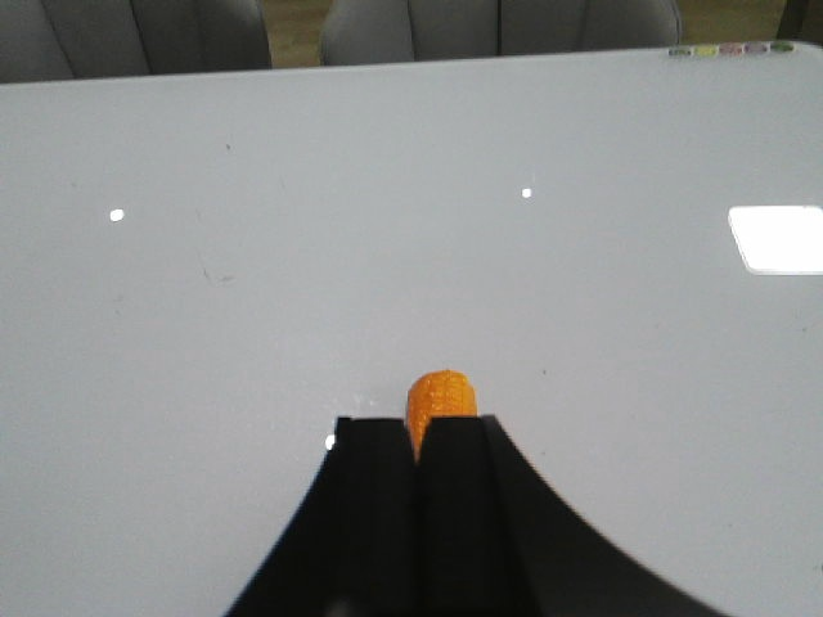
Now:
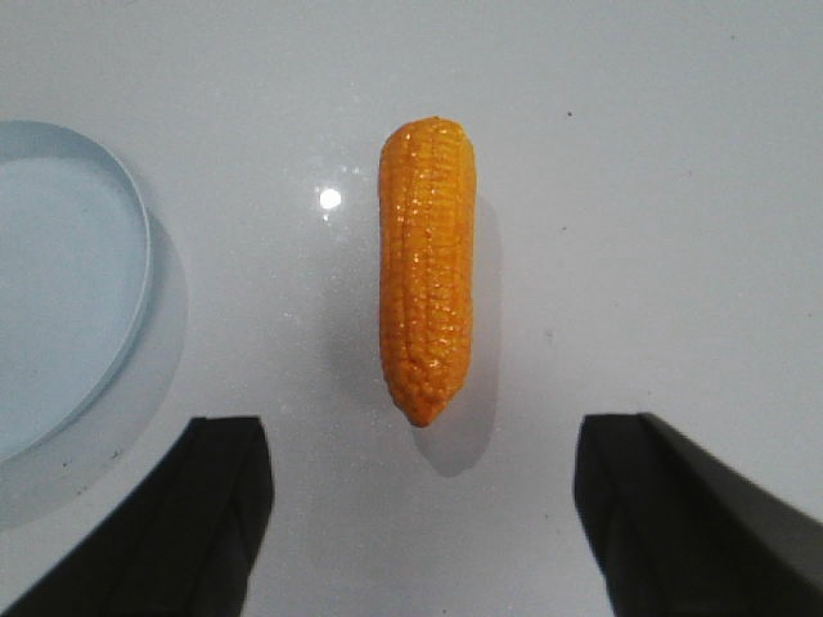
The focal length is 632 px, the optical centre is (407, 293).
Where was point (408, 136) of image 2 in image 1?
[428, 382]
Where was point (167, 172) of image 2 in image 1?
[247, 402]
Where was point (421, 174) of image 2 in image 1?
[436, 407]
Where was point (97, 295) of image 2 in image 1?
[183, 493]
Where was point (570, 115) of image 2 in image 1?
[545, 373]
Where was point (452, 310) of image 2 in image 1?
hidden
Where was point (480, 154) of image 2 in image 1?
[479, 397]
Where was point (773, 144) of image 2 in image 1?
[692, 400]
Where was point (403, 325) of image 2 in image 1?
hidden
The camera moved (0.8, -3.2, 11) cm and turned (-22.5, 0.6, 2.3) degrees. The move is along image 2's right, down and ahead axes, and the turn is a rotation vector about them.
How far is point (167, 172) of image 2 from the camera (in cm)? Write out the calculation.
Match in image 1: (247, 402)
Lens distortion: small
With the camera's turn undone = (247, 402) rotated by (22.5, -0.6, -2.3) degrees = (238, 157)
Disparity in x = 238 − 167 = 71 px
Pixels from centre = 238 − 407 = -169 px
Depth = (focal length × move right − pixels from centre × move ahead) / disparity = (632 × 0.8 − (-169) × 11) / 71 = (505.6 − (-1859)) / 71 = 2364.6 / 71 = 33.3 cm
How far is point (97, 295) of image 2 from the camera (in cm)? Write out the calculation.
Match in image 1: (183, 493)
Lens distortion: small
With the camera's turn undone = (183, 493) rotated by (22.5, -0.6, -2.3) degrees = (189, 247)
Disparity in x = 189 − 97 = 92 px
Pixels from centre = 189 − 407 = -218 px
Depth = (focal length × move right − pixels from centre × move ahead) / disparity = (632 × 0.8 − (-218) × 11) / 92 = (505.6 − (-2398)) / 92 = 2903.6 / 92 = 31.6 cm
